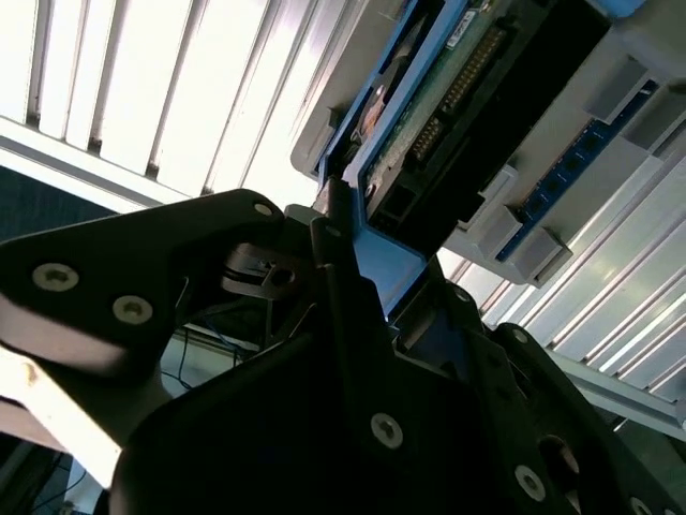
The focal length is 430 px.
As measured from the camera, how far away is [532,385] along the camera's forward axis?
10.9 centimetres

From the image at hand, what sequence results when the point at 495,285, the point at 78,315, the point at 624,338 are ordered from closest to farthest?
the point at 78,315 < the point at 495,285 < the point at 624,338

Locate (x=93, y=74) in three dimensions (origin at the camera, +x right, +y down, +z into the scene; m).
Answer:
(-0.155, -0.112, 0.262)

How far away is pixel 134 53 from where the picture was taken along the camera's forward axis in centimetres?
25.5

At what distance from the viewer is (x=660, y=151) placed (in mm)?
253

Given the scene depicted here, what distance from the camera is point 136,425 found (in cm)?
6.6

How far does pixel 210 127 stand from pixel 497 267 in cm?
23.0

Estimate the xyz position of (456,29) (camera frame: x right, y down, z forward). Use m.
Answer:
(0.035, -0.068, 0.128)

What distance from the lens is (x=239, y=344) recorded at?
1.13 metres

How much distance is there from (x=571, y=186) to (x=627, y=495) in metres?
0.22

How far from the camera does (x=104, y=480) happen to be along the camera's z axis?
66 mm

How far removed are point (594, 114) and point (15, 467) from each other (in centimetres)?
185.9

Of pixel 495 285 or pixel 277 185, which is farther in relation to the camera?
pixel 495 285

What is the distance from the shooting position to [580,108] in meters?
0.26

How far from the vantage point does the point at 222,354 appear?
131.9 centimetres

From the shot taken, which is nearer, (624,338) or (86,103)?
(86,103)

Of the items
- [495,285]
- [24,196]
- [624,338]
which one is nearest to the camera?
[495,285]

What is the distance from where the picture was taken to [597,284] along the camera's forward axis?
337 millimetres

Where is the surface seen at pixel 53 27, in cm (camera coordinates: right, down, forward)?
(-17.1, -13.4, 24.9)

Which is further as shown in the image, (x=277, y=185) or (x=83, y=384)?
(x=277, y=185)

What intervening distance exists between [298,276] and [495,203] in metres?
0.22

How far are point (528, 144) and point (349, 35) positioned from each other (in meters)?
0.13

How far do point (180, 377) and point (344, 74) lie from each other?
1.34 m
